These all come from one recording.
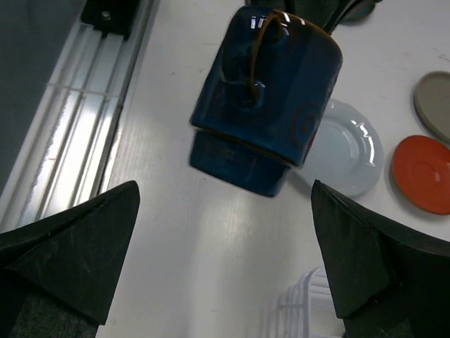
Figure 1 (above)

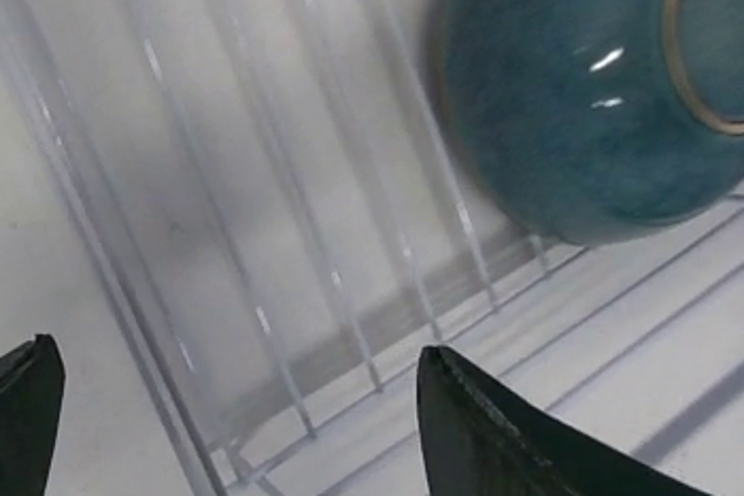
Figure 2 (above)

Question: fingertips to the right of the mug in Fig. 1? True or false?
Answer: False

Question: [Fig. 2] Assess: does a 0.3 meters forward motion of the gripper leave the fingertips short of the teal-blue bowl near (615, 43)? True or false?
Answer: False

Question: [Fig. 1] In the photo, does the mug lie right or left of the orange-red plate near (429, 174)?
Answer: Left

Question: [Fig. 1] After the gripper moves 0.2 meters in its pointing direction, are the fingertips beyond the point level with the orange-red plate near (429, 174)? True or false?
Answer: True

